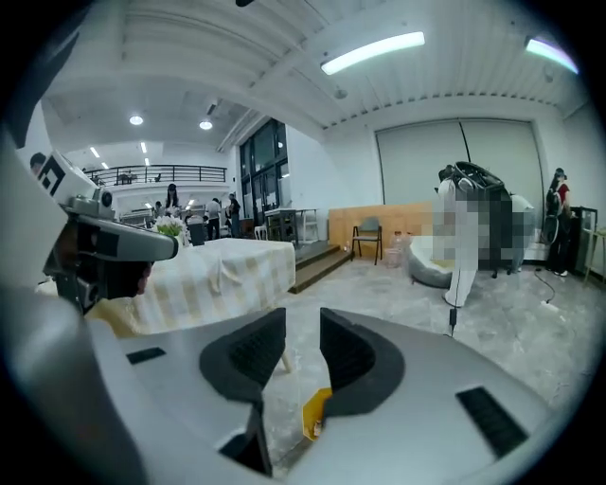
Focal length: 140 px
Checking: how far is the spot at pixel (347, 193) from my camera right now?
about 2.92 m
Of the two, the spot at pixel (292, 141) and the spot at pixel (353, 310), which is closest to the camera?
the spot at pixel (353, 310)
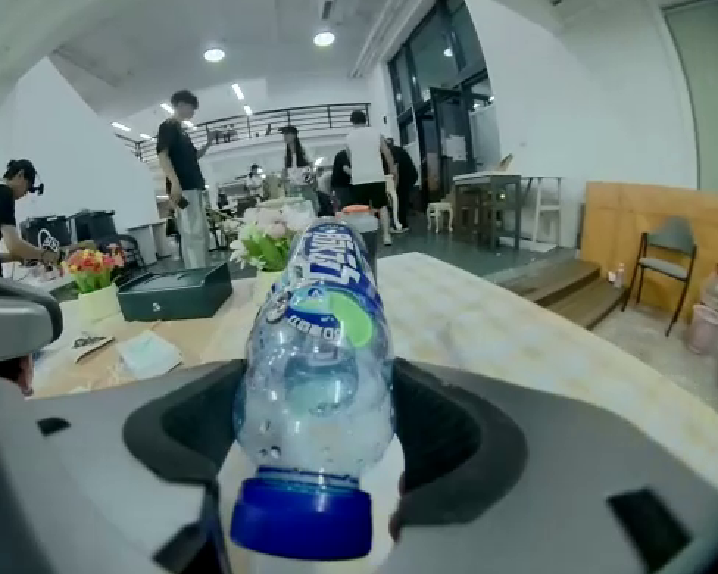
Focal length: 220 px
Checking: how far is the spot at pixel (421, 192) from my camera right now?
about 5.05 m
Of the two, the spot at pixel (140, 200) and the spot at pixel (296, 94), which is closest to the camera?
the spot at pixel (140, 200)
